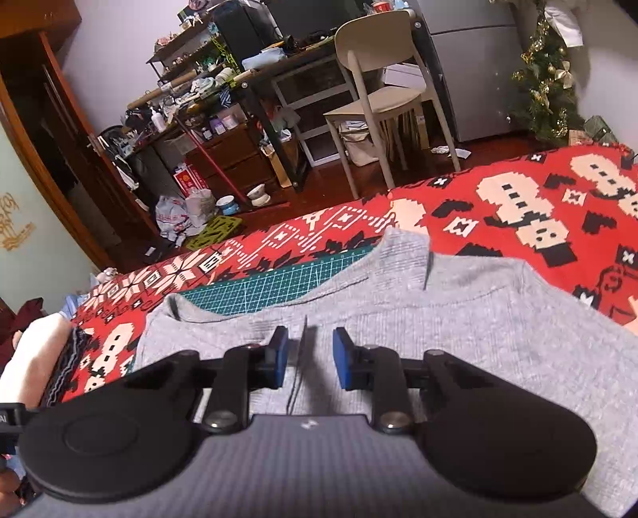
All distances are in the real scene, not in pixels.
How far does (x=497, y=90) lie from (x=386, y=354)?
64.09 inches

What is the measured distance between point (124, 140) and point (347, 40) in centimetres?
192.5

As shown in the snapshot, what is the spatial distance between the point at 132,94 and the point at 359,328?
8.308 feet

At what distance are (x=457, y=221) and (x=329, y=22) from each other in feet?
5.951

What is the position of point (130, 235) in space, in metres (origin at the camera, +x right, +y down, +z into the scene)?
(-1.673, -0.242, 2.441)

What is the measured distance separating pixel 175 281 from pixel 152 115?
6.062ft

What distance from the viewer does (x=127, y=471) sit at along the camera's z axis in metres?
0.035

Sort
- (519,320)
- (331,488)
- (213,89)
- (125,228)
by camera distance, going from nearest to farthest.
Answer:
(331,488)
(519,320)
(213,89)
(125,228)

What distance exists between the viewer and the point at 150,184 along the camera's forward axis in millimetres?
2201

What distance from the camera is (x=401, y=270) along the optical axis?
0.670 ft

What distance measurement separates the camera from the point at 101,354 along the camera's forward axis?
323 mm

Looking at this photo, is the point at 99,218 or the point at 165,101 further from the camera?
the point at 99,218

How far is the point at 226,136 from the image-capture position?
1625mm

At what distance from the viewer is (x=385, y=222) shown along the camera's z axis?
0.284 m

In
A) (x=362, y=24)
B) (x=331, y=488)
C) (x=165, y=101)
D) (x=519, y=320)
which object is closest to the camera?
(x=331, y=488)

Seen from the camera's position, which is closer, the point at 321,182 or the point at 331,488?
the point at 331,488

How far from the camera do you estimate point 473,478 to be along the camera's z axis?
0.114 ft

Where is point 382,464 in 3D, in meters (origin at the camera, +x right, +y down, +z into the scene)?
(0.014, 0.037, 0.043)

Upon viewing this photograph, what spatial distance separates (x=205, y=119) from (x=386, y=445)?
6.430 ft

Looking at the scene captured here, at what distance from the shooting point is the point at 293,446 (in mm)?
49

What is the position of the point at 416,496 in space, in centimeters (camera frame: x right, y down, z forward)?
(1.8, 3.9, 3.5)

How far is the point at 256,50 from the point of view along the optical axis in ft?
4.126

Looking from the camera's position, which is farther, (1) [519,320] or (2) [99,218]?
(2) [99,218]
